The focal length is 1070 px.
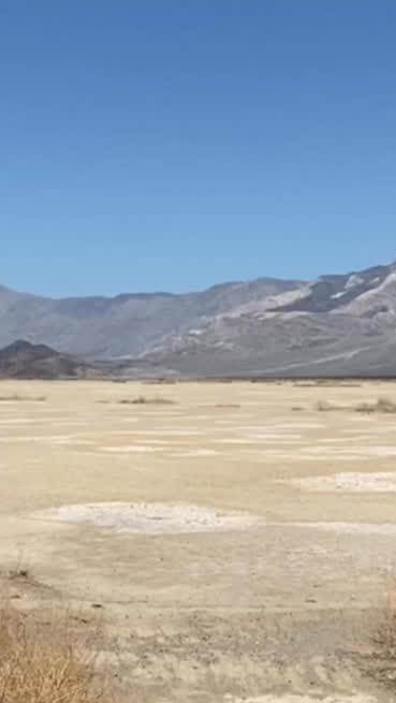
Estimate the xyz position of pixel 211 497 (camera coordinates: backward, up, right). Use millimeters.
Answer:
(-18563, -2566, 241)

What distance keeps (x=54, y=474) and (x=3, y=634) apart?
15.3m

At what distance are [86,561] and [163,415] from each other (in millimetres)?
38902

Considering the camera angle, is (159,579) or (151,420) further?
(151,420)

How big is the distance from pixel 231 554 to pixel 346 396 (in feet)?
212

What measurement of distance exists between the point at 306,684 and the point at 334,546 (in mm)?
5633

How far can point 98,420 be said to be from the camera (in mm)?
46709

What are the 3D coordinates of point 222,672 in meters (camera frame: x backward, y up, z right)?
(-7.99, -2.47, 0.18)

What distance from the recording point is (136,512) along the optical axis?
16463 millimetres

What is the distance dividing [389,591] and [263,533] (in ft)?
14.6

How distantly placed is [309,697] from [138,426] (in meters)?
34.5

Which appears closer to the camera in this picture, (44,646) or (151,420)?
(44,646)

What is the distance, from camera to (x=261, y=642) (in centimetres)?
866

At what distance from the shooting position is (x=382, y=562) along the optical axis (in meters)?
12.1

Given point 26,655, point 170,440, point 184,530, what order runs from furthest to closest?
point 170,440, point 184,530, point 26,655

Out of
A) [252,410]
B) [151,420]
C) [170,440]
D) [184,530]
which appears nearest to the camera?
[184,530]

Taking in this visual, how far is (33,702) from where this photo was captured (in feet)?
18.8

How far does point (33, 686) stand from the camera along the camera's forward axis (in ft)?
19.0

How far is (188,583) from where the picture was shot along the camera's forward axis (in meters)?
11.1

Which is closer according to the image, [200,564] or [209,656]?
[209,656]

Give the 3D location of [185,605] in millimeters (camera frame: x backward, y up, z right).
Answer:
(-9915, -2406, -127)

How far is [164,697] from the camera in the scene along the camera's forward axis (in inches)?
294

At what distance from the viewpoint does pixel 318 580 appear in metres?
11.2
